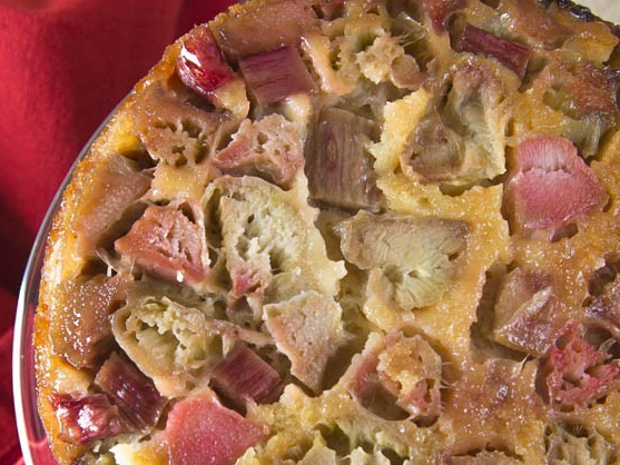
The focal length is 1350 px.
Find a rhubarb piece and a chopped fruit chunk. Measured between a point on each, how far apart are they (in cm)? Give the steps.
Rhubarb piece: pixel (175, 340), depth ≈ 37.6 cm
Chopped fruit chunk: pixel (404, 255), depth ≈ 38.2 cm
Offset in the image plane ≈ 6.9 cm
Depth offset = 38.2 - 37.6 = 0.6 cm
Distance = √(offset in the image plane² + depth offset²) = √(6.9² + 0.6²) = 6.9 cm
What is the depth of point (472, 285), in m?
0.38
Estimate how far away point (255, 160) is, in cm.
38.2
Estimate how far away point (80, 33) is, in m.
0.47
